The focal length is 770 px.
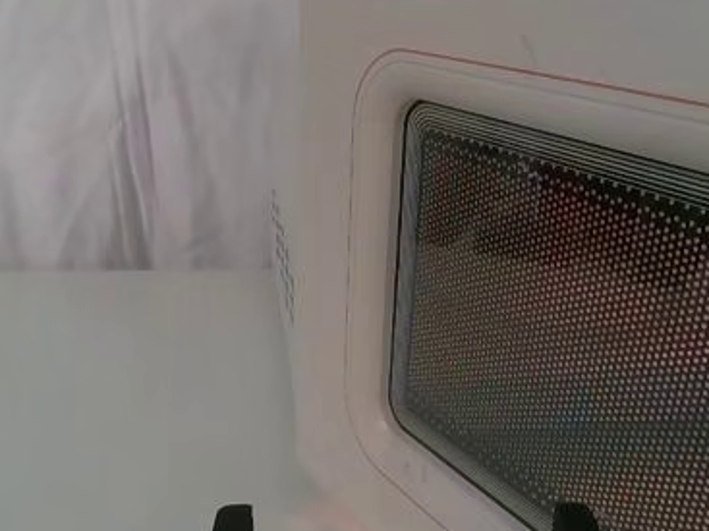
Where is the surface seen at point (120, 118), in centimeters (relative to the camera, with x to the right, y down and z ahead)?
(-19.8, -12.4, 64.7)

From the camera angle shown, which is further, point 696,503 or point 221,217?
point 221,217

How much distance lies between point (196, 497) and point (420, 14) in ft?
0.825

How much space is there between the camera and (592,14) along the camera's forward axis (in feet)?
0.588

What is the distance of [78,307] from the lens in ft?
1.844

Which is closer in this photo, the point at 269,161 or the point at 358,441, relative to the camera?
the point at 358,441

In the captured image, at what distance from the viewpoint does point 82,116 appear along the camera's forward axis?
2.113 feet

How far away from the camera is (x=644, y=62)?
17.1 cm

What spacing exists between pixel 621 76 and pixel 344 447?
20.1 cm

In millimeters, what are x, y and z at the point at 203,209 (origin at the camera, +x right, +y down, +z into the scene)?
(-133, -49, 679)

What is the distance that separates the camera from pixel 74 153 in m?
0.653

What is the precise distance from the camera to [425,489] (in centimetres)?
28.1

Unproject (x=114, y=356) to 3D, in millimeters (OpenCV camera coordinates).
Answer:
(-155, 59, 495)

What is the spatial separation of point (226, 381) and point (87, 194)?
11.11 inches

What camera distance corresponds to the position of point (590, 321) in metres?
0.209

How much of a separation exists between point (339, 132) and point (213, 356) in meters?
0.254

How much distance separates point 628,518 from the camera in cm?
20.9

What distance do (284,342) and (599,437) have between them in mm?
324

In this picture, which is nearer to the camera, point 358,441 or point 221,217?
point 358,441

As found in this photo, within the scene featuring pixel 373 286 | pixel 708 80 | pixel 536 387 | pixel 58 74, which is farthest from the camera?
pixel 58 74

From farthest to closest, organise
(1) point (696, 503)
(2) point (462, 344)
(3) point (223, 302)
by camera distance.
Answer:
(3) point (223, 302), (2) point (462, 344), (1) point (696, 503)

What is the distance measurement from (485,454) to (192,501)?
171mm

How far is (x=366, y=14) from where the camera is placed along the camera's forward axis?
25.4 centimetres
